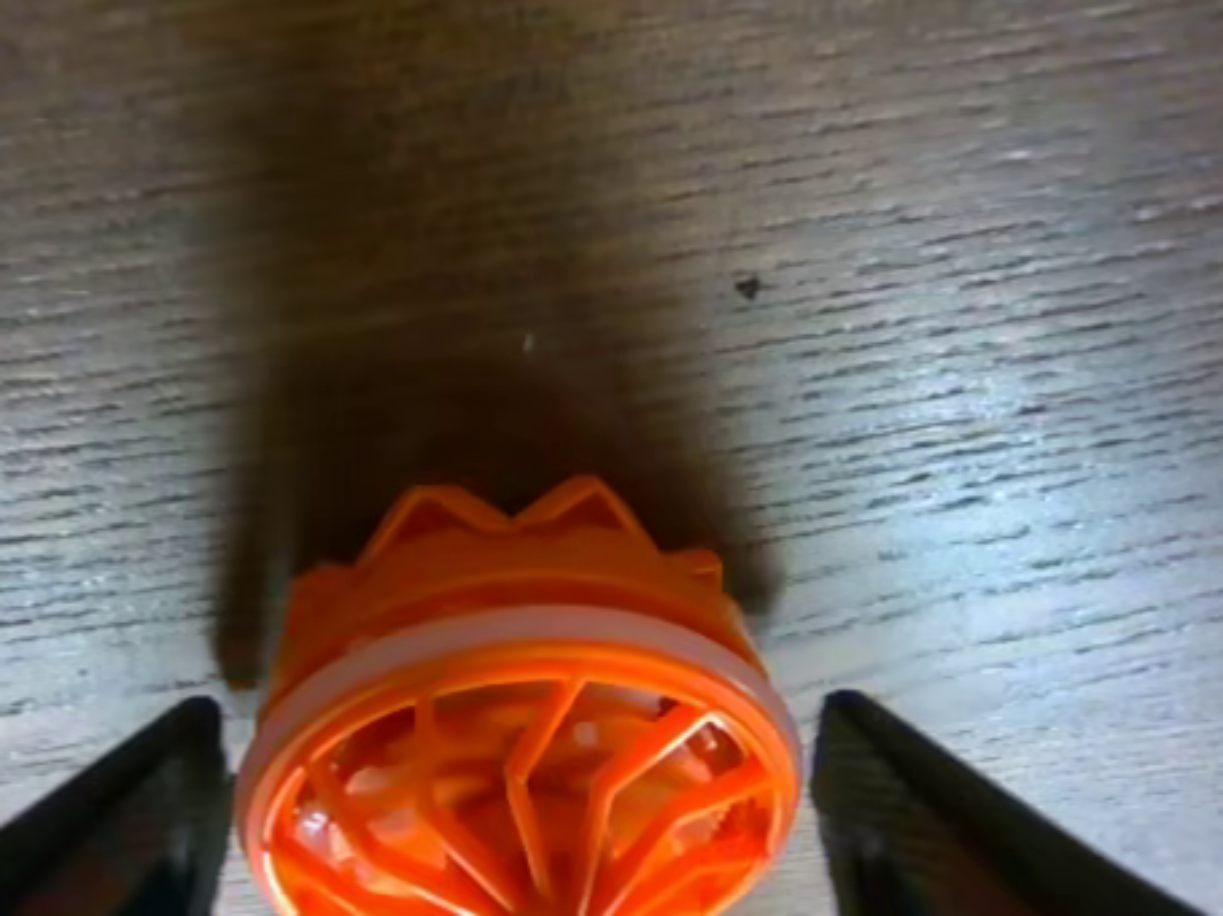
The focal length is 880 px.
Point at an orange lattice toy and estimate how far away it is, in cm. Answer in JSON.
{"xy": [523, 750], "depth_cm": 7.3}
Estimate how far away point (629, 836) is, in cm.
7.7
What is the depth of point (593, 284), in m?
0.077
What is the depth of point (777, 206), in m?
0.074
